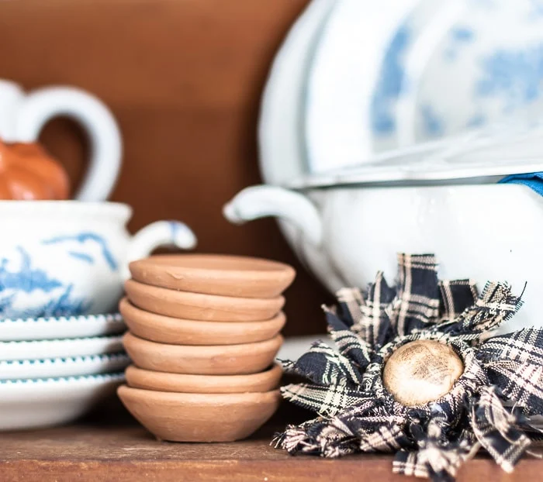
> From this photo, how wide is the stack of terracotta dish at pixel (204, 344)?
83 mm
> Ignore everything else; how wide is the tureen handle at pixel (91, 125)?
55 mm
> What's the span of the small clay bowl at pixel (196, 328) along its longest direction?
68 mm
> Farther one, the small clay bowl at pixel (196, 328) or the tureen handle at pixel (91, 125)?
the tureen handle
